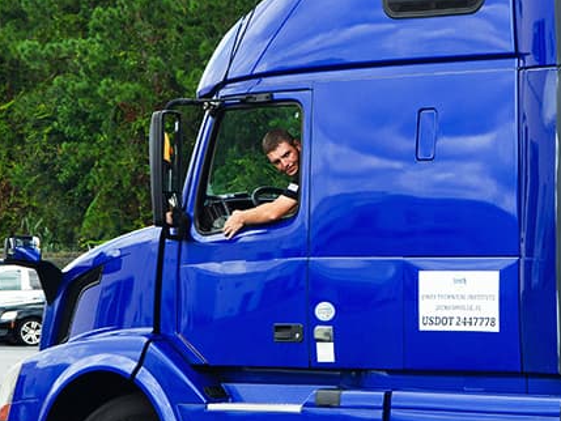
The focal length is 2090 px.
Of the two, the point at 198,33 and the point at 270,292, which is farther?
the point at 198,33

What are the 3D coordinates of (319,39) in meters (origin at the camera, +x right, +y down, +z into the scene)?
(0.20, -0.86, 10.57)

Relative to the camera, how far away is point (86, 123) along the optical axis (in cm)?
6725

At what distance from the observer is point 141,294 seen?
1120cm

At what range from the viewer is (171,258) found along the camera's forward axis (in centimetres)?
1112

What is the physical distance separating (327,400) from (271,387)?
0.47 meters

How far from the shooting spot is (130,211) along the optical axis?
6595cm

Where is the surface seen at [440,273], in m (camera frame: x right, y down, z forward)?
(0.75, 0.30, 9.87)

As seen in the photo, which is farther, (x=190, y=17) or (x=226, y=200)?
(x=190, y=17)

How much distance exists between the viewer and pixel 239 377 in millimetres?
10839

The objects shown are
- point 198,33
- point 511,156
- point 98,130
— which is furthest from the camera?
point 98,130

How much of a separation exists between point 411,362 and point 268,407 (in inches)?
35.6

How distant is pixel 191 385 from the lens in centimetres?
1075

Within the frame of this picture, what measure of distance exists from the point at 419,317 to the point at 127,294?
1.99m

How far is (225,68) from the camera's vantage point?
11.2 meters

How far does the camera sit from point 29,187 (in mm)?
75254

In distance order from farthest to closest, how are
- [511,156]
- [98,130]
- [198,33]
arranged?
[98,130] > [198,33] > [511,156]

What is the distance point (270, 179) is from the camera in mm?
10817

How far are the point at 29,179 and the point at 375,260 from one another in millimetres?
65659

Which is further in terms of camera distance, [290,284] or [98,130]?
[98,130]

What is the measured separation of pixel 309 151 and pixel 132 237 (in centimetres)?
140

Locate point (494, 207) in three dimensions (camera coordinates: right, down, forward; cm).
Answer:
(100, -2, 968)

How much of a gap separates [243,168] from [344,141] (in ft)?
3.10
